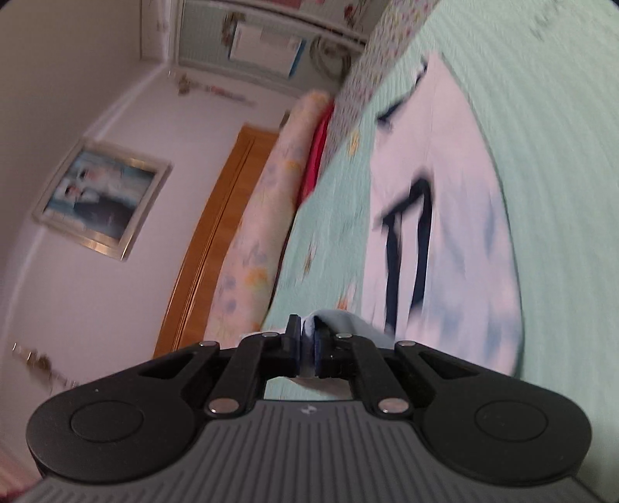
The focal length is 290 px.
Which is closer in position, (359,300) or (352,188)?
(359,300)

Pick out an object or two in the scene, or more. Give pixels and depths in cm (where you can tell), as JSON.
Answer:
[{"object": "bedspread", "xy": [549, 128]}, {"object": "wooden headboard", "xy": [217, 240], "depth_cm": 158.2}]

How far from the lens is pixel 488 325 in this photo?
0.191m

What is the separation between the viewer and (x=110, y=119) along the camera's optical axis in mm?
1776

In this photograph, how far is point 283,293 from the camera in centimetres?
103.1

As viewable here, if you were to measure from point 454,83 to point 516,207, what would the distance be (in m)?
0.255

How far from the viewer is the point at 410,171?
16.24 inches

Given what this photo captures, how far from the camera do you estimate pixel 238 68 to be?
223.8cm

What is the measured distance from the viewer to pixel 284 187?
130.8 centimetres

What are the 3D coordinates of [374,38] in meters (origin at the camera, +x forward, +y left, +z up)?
(0.998, -0.282, 0.961)

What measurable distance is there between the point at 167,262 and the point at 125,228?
38.2 cm

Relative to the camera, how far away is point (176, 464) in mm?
39

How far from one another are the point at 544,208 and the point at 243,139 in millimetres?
1990

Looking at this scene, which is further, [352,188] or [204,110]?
[204,110]

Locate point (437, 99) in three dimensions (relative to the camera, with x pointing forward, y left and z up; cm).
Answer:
(37.6, -19.9, 24.4)

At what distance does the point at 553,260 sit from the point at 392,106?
495 millimetres

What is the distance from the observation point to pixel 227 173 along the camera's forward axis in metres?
1.755

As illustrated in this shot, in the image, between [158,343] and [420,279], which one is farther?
[158,343]
